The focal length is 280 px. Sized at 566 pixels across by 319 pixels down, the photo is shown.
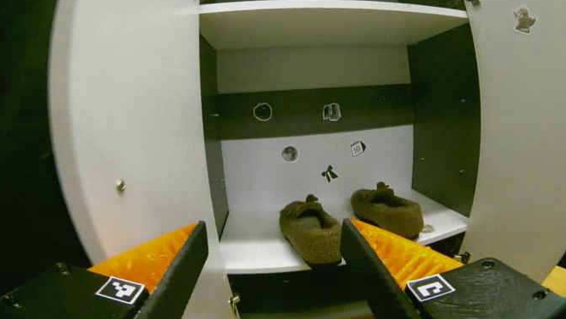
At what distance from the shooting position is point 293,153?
606mm

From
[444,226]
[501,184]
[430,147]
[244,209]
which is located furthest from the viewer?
[244,209]

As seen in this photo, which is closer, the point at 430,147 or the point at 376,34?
the point at 376,34

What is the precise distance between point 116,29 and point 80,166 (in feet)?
0.293

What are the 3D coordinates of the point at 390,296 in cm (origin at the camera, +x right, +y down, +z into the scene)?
(3.8, 6.0, 8.3)

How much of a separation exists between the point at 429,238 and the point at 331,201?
27.1 cm

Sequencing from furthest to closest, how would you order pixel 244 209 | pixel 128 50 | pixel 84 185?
pixel 244 209, pixel 128 50, pixel 84 185

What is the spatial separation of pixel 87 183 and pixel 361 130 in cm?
58.5

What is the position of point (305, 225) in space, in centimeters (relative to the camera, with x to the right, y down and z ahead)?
(3.9, 13.4, 46.9)

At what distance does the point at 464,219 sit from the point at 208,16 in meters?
0.603

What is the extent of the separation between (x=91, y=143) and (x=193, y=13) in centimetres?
25.7

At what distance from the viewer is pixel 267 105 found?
22.61 inches

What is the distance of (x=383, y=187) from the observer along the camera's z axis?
0.518m

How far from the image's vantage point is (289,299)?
518mm

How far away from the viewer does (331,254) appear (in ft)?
1.214

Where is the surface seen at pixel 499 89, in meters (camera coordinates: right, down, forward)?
(0.333, -0.099, 0.304)

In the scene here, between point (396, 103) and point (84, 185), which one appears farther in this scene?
point (396, 103)

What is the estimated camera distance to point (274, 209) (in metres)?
0.630

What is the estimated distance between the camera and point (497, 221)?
33.3 centimetres

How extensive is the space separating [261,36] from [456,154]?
1.517 ft

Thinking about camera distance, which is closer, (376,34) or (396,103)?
(376,34)

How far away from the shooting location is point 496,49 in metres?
0.283

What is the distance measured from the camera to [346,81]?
22.87 inches
